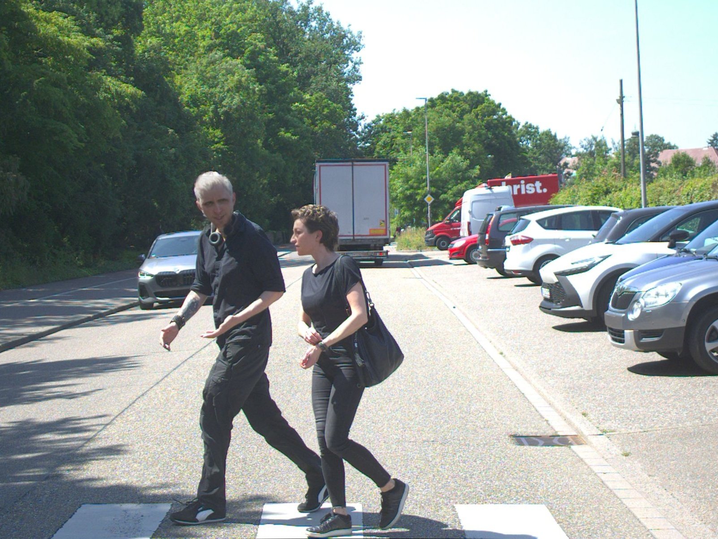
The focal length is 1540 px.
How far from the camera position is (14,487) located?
9285 millimetres

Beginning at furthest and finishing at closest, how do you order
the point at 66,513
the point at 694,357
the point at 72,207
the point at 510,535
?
the point at 72,207, the point at 694,357, the point at 66,513, the point at 510,535

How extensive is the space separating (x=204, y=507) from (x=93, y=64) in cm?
4811

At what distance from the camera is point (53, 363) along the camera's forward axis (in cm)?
1891

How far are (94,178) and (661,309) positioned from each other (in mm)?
44636

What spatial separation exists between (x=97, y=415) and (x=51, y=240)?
118 ft

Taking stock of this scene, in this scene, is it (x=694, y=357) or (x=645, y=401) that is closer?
(x=645, y=401)

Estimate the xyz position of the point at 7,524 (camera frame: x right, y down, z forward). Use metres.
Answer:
(-1.86, 1.34, 8.12)

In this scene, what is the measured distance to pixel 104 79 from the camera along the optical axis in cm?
5233

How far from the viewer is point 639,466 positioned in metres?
9.92

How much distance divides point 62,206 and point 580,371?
39.8m

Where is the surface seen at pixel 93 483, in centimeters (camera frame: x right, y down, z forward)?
(-161, 129, 932)

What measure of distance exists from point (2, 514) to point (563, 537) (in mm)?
3057

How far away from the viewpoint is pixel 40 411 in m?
13.3

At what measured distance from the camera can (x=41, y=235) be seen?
48.3 m

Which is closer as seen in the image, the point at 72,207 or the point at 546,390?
the point at 546,390

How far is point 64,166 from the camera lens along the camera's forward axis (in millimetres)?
47575

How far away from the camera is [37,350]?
21.4 metres

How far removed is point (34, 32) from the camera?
4669cm

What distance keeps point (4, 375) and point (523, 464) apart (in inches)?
360

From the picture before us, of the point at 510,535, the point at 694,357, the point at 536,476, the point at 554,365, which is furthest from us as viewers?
the point at 554,365

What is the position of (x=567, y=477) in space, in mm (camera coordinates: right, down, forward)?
(1279, 1268, 9439)

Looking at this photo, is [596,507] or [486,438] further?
[486,438]
